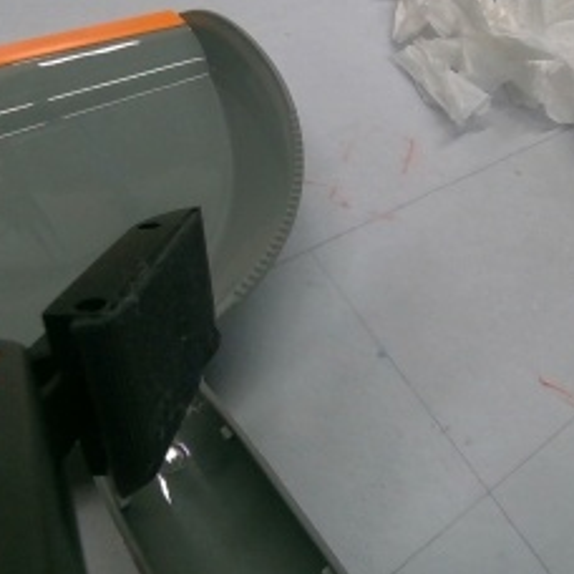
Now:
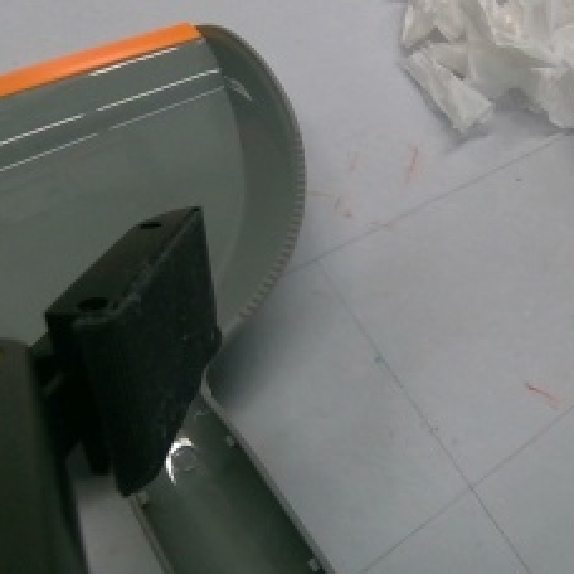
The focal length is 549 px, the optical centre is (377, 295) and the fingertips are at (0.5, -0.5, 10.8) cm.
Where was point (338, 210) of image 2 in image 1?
[333, 200]
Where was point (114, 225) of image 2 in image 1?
[87, 210]
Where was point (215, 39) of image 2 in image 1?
[202, 26]
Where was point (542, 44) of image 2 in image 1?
[539, 35]
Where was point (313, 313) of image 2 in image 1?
[309, 305]
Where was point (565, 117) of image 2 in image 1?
[561, 111]
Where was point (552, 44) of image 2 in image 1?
[547, 38]
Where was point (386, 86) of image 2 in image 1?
[379, 79]
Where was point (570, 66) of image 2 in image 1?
[565, 61]
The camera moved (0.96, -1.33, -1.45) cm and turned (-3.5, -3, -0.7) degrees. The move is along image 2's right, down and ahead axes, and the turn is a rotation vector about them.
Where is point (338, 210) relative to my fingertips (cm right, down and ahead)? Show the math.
In image 1: (333, 200)
Lens distortion: small
Corrected for the turn = (333, 200) rotated by (3.5, 3, 0.7) degrees = (363, 165)
Shift in y = 165 - 210 = -45 px
Pixels from centre = 165 - 295 = -130 px
Depth = (focal length × move down - pixels from centre × move ahead) / shift = (549 × (-1.33) - (-130) × (-1.45)) / (-45) = (-730.17 - 188.5) / (-45) = -918.67 / (-45) = 20.4 cm
Right of the camera = (x - centre x) × depth / focal length = (338 - 377) × 20.4 / 549 = -1.4 cm
Down from the camera = (y - centre y) × depth / focal length = (210 - 295) × 20.4 / 549 = -3.2 cm
Offset = (right, down, depth) - fingertips = (-1.4, -3.2, 20.4) - (0.5, -0.5, 10.8) = (-1.9, -2.7, 9.6) cm
If I closed now, would that point be between the fingertips? no
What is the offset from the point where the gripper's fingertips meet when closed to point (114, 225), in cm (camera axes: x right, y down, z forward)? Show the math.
In image 1: (87, 210)
Lens distortion: small
Corrected for the turn = (87, 210) rotated by (3.5, 3, 0.7) degrees = (121, 175)
Shift in y = 175 - 225 = -50 px
Pixels from centre = 175 - 295 = -120 px
Depth = (focal length × move down - pixels from centre × move ahead) / shift = (549 × (-1.33) - (-120) × (-1.45)) / (-50) = (-730.17 - 174) / (-50) = -904.17 / (-50) = 18.1 cm
Right of the camera = (x - centre x) × depth / focal length = (114 - 377) × 18.1 / 549 = -8.7 cm
Down from the camera = (y - centre y) × depth / focal length = (225 - 295) × 18.1 / 549 = -2.3 cm
Offset = (right, down, depth) - fingertips = (-8.7, -2.3, 18.1) - (0.5, -0.5, 10.8) = (-9.2, -1.8, 7.3) cm
If I closed now, would that point be between the fingertips? no
